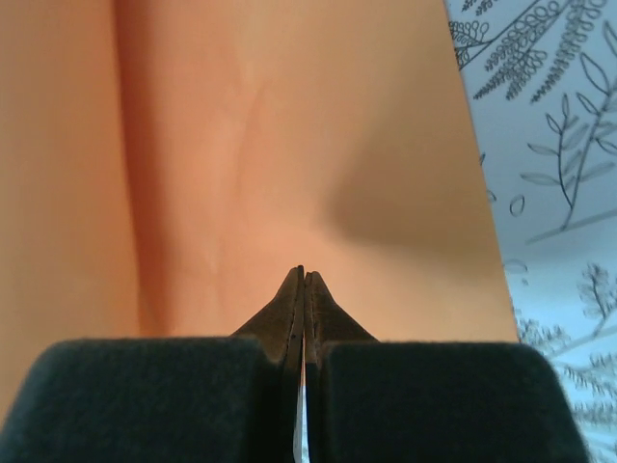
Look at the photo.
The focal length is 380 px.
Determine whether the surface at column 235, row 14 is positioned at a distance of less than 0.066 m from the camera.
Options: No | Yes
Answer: No
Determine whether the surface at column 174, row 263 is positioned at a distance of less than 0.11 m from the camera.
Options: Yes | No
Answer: No
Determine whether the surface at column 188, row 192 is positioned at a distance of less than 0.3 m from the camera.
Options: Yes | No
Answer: Yes
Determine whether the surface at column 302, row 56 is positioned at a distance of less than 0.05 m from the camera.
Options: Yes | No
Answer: No
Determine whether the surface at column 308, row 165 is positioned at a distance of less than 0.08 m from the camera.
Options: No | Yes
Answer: No
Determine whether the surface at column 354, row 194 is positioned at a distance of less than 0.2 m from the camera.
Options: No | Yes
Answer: Yes
